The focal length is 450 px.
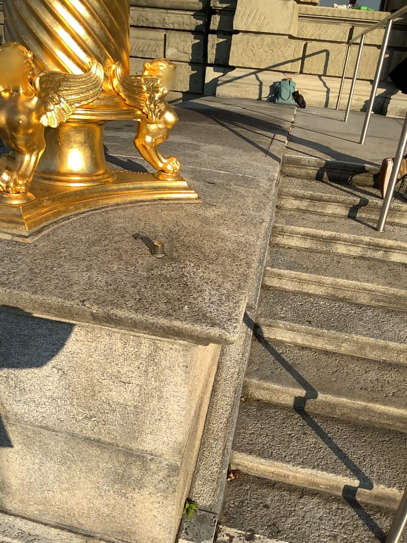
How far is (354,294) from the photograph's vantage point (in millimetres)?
2383

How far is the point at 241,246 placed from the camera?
1.36 m

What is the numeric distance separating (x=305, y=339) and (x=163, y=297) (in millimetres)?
1332

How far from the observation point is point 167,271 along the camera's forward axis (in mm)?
1159

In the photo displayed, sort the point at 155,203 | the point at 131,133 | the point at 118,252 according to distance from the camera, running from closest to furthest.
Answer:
the point at 118,252 < the point at 155,203 < the point at 131,133

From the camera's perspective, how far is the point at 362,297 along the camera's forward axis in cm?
237

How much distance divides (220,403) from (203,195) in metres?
0.85

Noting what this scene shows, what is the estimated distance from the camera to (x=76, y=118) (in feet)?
4.43

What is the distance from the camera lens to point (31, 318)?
1185 mm

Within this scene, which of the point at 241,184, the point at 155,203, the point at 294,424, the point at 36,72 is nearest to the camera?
the point at 36,72

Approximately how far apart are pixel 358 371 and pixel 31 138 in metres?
1.68

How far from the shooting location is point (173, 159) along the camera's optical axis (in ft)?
7.64

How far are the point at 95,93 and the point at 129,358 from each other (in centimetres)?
81

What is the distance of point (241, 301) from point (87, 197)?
0.71 meters

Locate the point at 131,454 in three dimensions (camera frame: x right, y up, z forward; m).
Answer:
(-0.21, -0.55, 1.32)

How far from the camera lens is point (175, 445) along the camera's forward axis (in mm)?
1274

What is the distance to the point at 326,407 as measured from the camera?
2.01 meters

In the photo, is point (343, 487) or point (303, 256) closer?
point (343, 487)

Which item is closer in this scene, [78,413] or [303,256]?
[78,413]

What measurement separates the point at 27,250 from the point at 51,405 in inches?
18.1

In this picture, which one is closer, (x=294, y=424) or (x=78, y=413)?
(x=78, y=413)

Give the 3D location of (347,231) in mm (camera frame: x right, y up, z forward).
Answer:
(886, 210, 2746)

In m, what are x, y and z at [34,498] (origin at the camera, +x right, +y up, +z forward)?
(-0.56, -0.78, 1.50)
